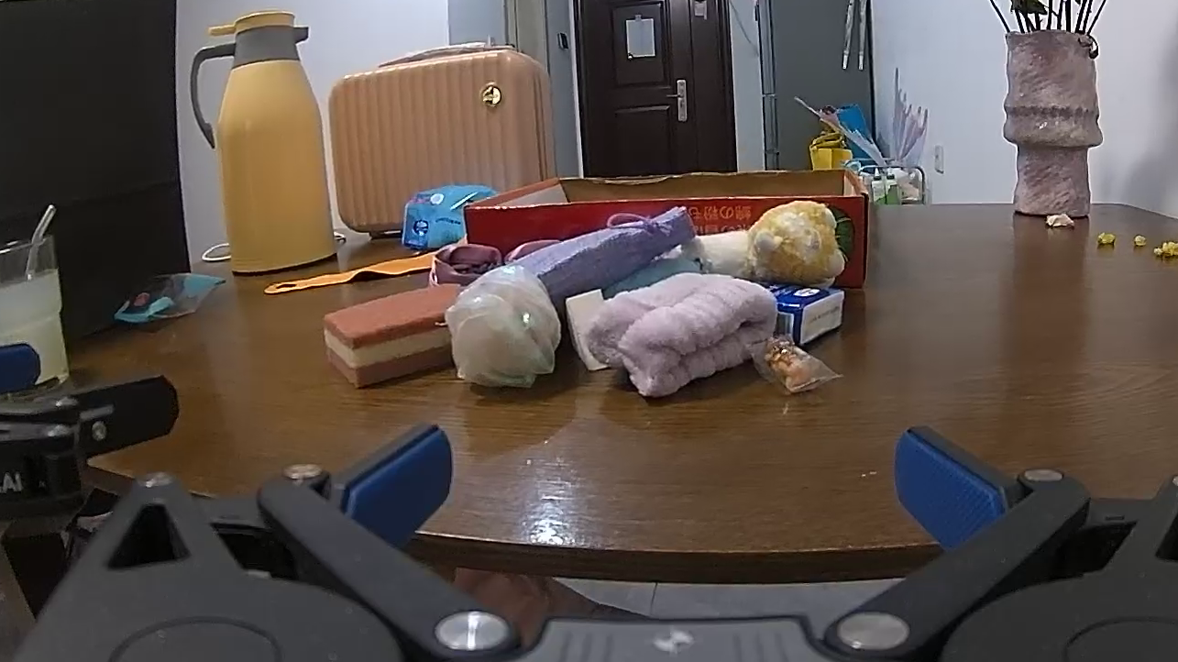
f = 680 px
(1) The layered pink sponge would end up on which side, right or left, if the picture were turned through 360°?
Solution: left
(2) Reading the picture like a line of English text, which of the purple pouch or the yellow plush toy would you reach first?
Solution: the purple pouch
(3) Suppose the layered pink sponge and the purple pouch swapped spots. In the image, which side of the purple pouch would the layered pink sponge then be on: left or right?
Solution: right
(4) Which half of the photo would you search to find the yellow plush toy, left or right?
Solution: right
